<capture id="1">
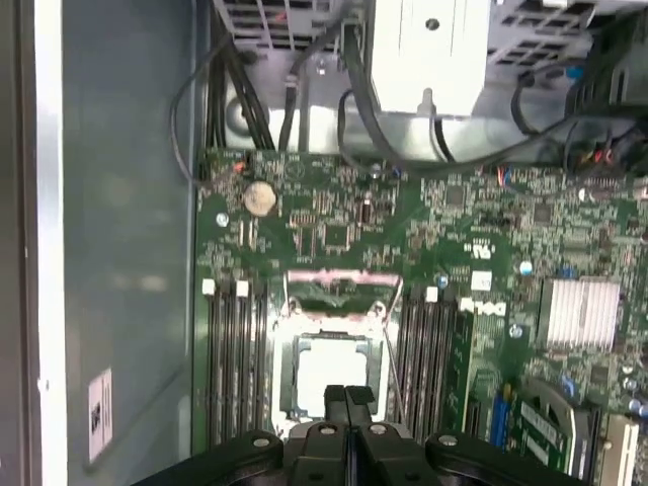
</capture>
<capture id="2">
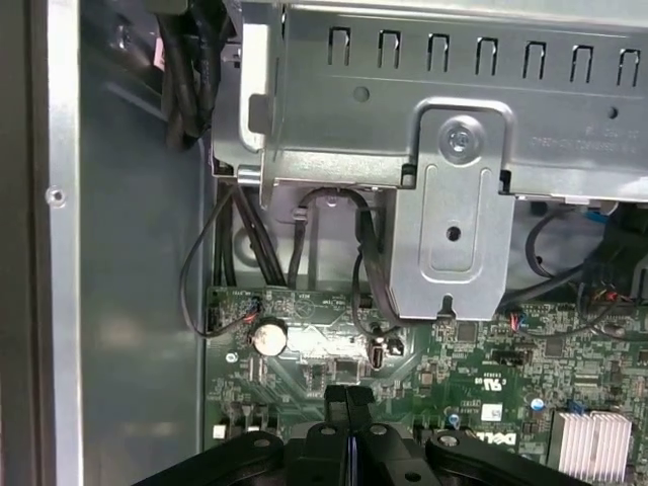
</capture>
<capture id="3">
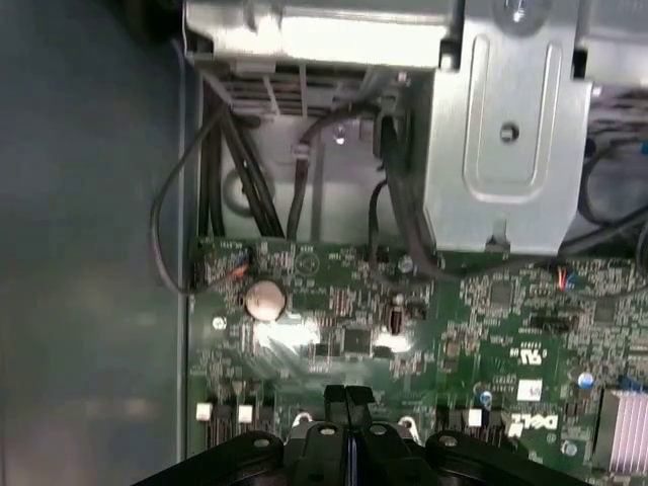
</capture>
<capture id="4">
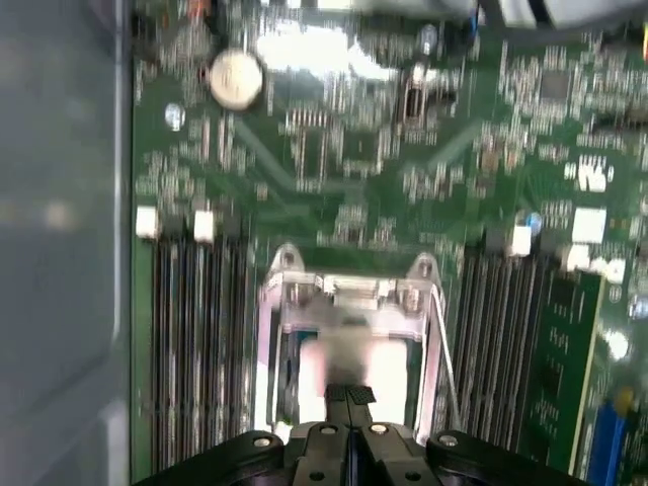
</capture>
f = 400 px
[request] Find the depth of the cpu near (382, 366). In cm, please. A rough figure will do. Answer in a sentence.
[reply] The range from the camera to the cpu near (382, 366) is 16 cm.
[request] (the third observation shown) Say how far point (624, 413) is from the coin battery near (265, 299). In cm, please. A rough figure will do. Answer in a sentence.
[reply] Point (624, 413) and the coin battery near (265, 299) are 20 cm apart.
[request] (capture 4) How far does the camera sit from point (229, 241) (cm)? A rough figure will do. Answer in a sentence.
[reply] The scene depth at point (229, 241) is 15 cm.
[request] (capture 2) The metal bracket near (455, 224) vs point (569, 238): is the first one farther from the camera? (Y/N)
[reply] N.
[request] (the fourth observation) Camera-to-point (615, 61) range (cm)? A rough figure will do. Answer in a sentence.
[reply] From the lens, point (615, 61) is about 16 cm away.
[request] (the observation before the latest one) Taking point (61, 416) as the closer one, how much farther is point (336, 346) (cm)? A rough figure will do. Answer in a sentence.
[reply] Along the optical axis, point (336, 346) is offset behind point (61, 416) by 11 cm.
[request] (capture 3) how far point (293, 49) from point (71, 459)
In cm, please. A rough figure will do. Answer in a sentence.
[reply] The real-world distance between point (293, 49) and point (71, 459) is approximately 13 cm.
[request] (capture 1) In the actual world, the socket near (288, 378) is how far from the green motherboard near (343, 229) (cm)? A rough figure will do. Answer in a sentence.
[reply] The distance of the socket near (288, 378) from the green motherboard near (343, 229) is about 10 cm.
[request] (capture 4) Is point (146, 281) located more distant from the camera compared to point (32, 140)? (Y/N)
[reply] Y.
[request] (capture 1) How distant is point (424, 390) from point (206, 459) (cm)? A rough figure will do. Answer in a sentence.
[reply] Measured in 3D, the distance from point (206, 459) to point (424, 390) is 20 cm.
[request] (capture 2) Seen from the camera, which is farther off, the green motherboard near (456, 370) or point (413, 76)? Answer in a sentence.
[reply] From the camera's viewpoint, the farther of the green motherboard near (456, 370) and point (413, 76) is the green motherboard near (456, 370).
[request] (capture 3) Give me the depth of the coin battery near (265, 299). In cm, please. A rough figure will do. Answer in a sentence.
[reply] From the lens, the coin battery near (265, 299) is about 20 cm away.
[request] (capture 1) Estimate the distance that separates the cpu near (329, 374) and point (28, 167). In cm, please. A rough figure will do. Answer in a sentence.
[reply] Measured point to point, the cpu near (329, 374) and point (28, 167) are 20 cm apart.
